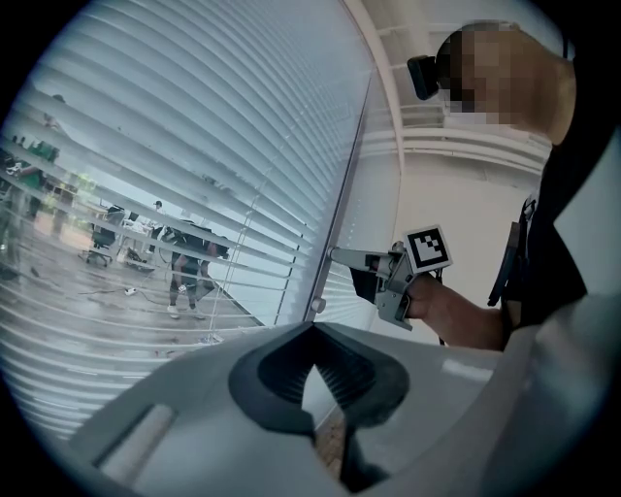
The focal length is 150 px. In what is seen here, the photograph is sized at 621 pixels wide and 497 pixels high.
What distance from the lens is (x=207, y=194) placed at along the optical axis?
0.133m

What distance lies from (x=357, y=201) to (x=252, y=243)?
37.4 centimetres

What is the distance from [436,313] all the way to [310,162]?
0.331 meters

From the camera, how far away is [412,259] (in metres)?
0.180

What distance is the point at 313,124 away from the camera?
0.776ft

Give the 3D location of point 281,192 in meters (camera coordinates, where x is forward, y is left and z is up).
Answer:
(0.215, 0.047, 0.085)

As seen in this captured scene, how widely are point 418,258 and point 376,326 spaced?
4.058ft

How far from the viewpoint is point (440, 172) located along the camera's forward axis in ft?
4.223

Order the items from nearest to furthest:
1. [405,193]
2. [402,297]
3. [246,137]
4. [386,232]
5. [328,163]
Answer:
[246,137], [402,297], [328,163], [386,232], [405,193]

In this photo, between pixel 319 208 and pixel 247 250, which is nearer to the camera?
pixel 247 250

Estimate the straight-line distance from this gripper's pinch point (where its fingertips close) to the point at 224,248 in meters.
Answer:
0.137

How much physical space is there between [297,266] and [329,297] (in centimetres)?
17.0

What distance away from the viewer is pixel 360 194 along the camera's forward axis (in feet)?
1.532

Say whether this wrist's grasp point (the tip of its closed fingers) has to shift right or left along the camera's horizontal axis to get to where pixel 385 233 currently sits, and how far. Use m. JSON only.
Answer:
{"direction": "right", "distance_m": 0.499}

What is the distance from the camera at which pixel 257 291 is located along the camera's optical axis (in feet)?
0.705

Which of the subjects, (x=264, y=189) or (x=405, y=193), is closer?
(x=264, y=189)

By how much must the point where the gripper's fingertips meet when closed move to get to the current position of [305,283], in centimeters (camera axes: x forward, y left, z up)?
(18.4, 2.3, -2.0)

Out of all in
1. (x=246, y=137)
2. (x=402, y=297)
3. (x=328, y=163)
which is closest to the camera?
(x=246, y=137)

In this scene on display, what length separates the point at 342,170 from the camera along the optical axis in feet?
1.120

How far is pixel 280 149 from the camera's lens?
0.196 metres

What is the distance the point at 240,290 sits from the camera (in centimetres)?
19.0

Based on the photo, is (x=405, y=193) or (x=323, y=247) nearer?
(x=323, y=247)

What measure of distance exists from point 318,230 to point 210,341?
0.268 meters

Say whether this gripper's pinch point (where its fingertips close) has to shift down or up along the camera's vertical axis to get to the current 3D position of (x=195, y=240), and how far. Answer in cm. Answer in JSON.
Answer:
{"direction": "up", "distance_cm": 6.2}

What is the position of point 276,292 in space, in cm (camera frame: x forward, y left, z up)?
(24.5, 6.3, -7.8)

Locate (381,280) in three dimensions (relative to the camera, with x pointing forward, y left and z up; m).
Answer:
(0.230, -0.116, -0.054)

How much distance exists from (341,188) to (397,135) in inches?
52.23
